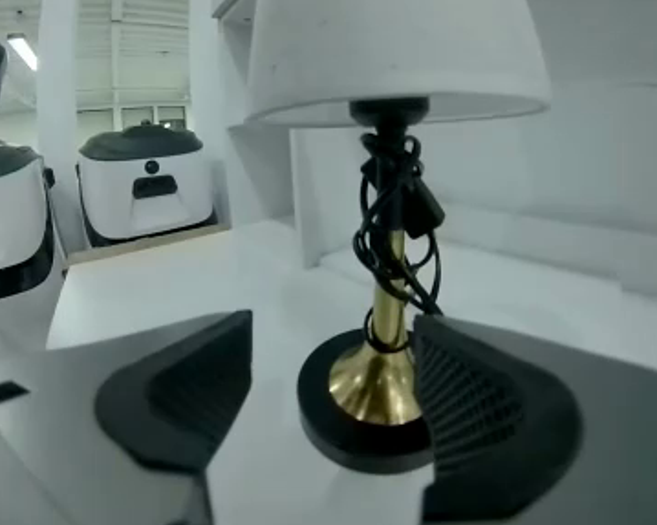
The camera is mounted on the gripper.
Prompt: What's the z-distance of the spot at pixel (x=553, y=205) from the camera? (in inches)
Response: 13 in

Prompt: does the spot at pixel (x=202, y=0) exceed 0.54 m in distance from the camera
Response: yep

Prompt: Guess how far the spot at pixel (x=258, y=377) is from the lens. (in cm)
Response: 26 cm

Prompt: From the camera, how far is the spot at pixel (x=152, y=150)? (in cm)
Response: 87 cm

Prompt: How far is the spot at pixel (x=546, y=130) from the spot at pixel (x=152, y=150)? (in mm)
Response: 1148 mm

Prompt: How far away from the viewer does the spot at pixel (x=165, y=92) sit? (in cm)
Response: 358 cm

